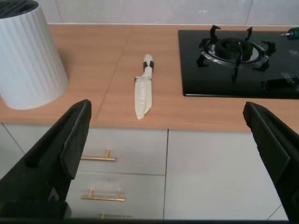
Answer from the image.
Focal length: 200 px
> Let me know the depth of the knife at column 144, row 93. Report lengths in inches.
The knife at column 144, row 93 sits about 19.3 in away.
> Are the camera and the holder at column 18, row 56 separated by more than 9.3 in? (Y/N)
Y.
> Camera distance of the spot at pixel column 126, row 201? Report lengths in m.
Approximately 0.770 m.
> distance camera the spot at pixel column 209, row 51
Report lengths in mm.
The spot at pixel column 209, row 51 sits about 658 mm away.
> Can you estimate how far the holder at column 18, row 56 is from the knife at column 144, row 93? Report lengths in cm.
I get 26.6 cm.
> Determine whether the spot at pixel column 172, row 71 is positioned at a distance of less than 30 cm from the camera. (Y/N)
N.
